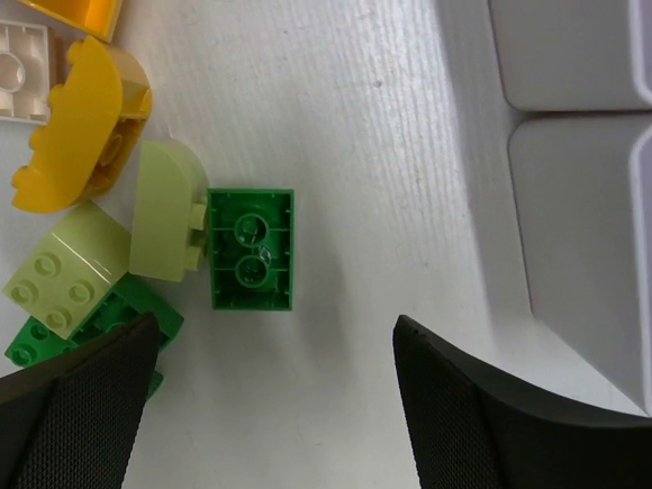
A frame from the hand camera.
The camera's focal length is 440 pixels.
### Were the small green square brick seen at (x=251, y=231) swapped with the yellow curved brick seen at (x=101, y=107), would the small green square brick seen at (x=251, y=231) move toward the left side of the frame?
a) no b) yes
b

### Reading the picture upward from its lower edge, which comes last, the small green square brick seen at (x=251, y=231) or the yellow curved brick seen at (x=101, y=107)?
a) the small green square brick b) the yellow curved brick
b

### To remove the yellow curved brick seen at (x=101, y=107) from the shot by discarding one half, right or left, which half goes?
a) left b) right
a

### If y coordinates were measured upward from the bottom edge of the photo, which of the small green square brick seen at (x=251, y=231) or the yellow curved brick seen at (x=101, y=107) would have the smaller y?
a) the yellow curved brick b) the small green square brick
b

